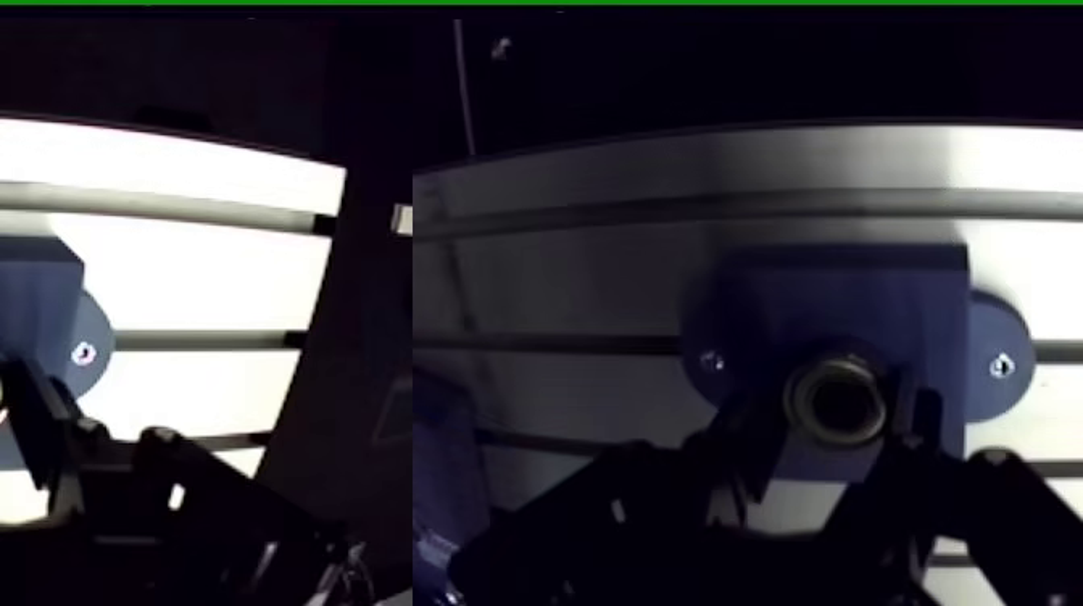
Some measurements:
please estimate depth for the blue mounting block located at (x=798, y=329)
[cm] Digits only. 14.8
